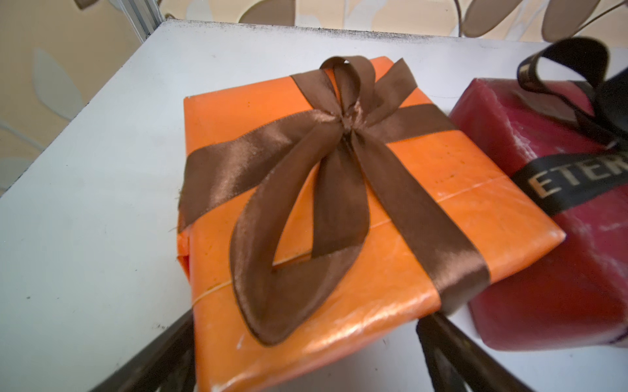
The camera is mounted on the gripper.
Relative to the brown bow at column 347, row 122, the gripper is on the left.
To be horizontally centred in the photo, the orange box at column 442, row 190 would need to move left.
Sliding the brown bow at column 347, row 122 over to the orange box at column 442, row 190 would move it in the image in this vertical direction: down.
